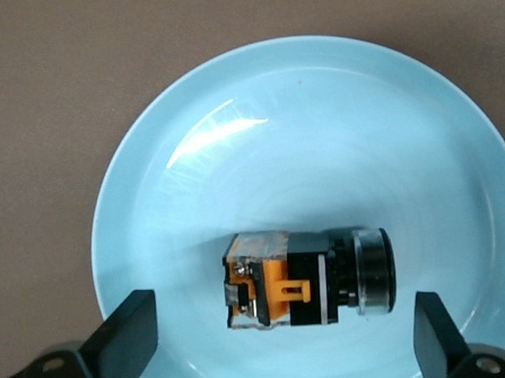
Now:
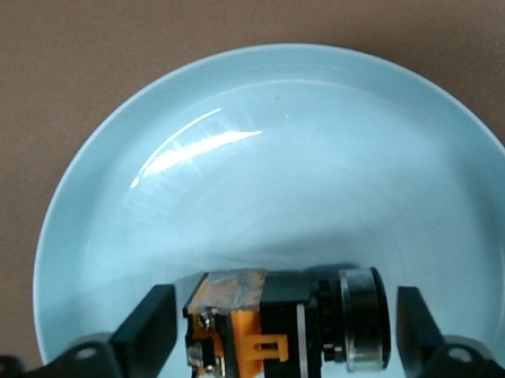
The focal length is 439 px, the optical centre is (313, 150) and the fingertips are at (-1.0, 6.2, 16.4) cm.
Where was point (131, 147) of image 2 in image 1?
[173, 124]
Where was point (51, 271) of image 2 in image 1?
[106, 228]
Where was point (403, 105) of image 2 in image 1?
[408, 89]
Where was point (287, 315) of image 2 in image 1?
[310, 263]
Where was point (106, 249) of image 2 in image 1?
[150, 212]
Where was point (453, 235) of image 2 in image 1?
[450, 202]
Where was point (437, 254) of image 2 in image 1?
[436, 218]
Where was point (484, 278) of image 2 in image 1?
[476, 240]
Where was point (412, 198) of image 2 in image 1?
[415, 170]
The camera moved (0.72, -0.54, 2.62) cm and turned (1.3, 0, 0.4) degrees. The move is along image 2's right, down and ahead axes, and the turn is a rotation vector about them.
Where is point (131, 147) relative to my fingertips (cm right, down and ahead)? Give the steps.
Same point in image 1: (173, 124)
Lens distortion: small
Corrected for the turn = (173, 124) rotated by (-1.3, 0, -0.4) degrees = (173, 135)
Shift in x = 173 - 131 = 42 px
Pixels from centre = 173 - 313 = -140 px
Depth = (focal length * move right - pixels from centre * move ahead) / shift = (439 * 0.72 - (-140) * 2.62) / 42 = (316.08 - (-366.8)) / 42 = 682.88 / 42 = 16.3 cm
Right of the camera = (x - centre x) * depth / focal length = (131 - 313) * 16.3 / 439 = -6.8 cm
Down from the camera = (y - centre y) * depth / focal length = (147 - 150) * 16.3 / 439 = -0.1 cm
From the fingertips = (right, down, depth) - fingertips = (-6.8, -0.1, 16.3) - (-1.0, 6.2, 16.4) = (-5.8, -6.3, -0.1) cm
Would the fingertips close on that exact spot? no
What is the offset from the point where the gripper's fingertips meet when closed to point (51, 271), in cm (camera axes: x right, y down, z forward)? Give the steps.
Same point in image 1: (106, 228)
Lens distortion: small
Corrected for the turn = (106, 228) rotated by (-1.3, 0, -0.4) degrees = (106, 240)
Shift in x = 106 - 51 = 55 px
Pixels from centre = 106 - 313 = -207 px
Depth = (focal length * move right - pixels from centre * move ahead) / shift = (439 * 0.72 - (-207) * 2.62) / 55 = (316.08 - (-542.34)) / 55 = 858.42 / 55 = 15.6 cm
Right of the camera = (x - centre x) * depth / focal length = (51 - 313) * 15.6 / 439 = -9.3 cm
Down from the camera = (y - centre y) * depth / focal length = (271 - 150) * 15.6 / 439 = 4.3 cm
From the fingertips = (right, down, depth) - fingertips = (-9.3, 4.3, 15.6) - (-1.0, 6.2, 16.4) = (-8.3, -1.9, -0.8) cm
Would the fingertips close on that exact spot? no
